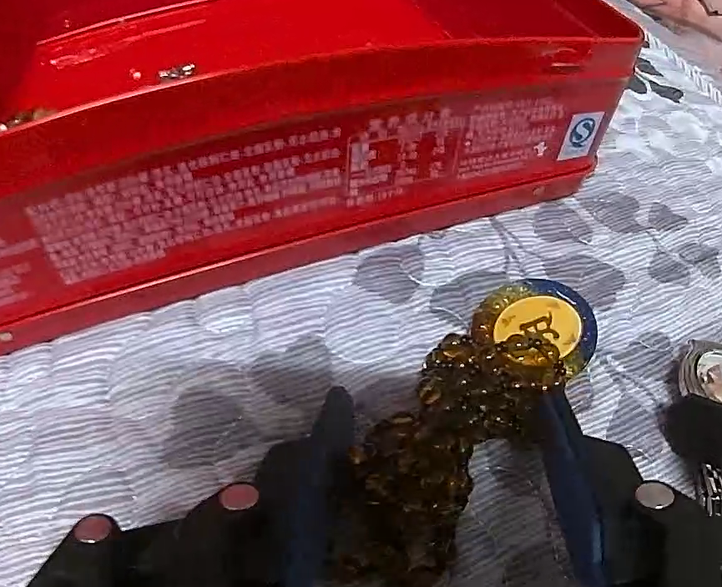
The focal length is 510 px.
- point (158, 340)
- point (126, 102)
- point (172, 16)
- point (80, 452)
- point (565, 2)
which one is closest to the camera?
point (126, 102)

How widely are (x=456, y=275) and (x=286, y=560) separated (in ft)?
0.346

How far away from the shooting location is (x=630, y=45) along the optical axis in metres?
0.127

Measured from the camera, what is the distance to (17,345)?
0.420 ft

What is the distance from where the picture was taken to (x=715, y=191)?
189 mm

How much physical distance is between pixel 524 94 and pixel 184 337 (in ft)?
0.381

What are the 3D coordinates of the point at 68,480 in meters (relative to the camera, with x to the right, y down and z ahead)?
(-0.076, 0.048, 0.110)

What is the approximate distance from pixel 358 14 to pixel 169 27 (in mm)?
112

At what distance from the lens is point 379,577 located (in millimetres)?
102

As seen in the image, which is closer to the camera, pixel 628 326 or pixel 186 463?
pixel 186 463

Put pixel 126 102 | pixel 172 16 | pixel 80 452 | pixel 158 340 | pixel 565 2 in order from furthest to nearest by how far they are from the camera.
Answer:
pixel 172 16
pixel 565 2
pixel 158 340
pixel 80 452
pixel 126 102

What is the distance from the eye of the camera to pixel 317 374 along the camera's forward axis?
133mm

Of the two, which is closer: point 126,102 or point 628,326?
point 126,102

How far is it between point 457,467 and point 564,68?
4.33 inches

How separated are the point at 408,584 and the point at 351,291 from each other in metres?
0.082

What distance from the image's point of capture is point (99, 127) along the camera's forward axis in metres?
0.093

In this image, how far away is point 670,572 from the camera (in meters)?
0.054

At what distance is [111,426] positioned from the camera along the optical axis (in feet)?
0.394

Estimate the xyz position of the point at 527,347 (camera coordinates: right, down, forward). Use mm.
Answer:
(42, 14, 126)

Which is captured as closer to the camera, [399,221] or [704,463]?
[704,463]

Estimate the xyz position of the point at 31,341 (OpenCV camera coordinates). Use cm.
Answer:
(-9.9, 1.5, 13.0)

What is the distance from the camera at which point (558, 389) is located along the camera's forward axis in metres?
0.112

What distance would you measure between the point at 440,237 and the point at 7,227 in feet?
0.421
